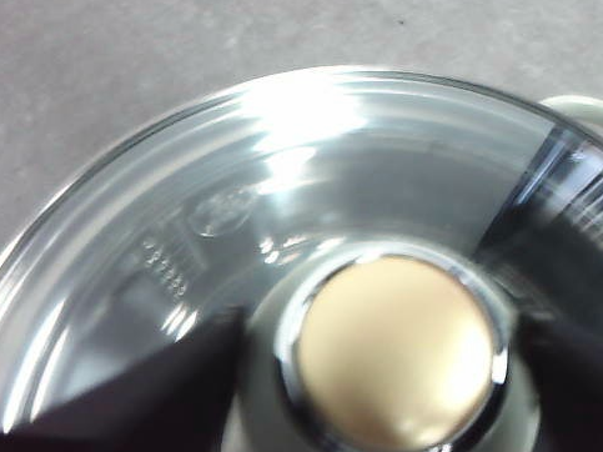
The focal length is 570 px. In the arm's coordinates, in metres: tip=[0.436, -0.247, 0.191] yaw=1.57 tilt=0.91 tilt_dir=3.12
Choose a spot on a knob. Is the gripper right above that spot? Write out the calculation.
Knob: pixel (398, 355)
Where the gripper would land: (382, 319)
Error right in the image: about 0.003 m
Error up in the image: about -0.013 m
Image right, in the arm's axes = (cos(yaw), sin(yaw)) = (cos(1.57), sin(1.57)) = (0.001, 1.000)
Image up, in the arm's axes = (-sin(yaw), cos(yaw)) = (-1.000, 0.001)
Move = error right * image right + error up * image up = 0.003 * (0.001, 1.000) + (-0.013) * (-1.000, 0.001) = (0.013, 0.003) m
Goal = tip + move = (0.436, -0.247) + (0.013, 0.003) = (0.449, -0.244) m
Length of the move = sqrt(0.013^2 + 0.003^2) = 0.013 m
Lined up (within 0.02 m)? 0.013 < 0.02, so yes
